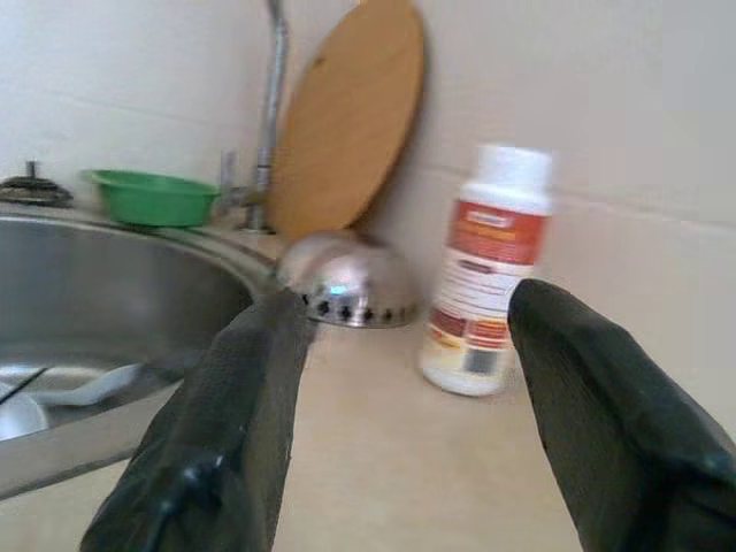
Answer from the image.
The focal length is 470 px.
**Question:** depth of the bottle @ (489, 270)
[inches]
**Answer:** about 9.4 inches

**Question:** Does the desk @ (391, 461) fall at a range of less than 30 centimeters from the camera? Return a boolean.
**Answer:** true

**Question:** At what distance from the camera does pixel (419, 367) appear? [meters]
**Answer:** about 0.289 meters

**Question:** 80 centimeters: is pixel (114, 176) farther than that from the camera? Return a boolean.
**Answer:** false

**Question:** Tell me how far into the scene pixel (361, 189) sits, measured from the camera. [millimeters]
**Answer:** about 441 millimeters

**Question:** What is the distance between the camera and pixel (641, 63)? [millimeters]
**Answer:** about 253 millimeters

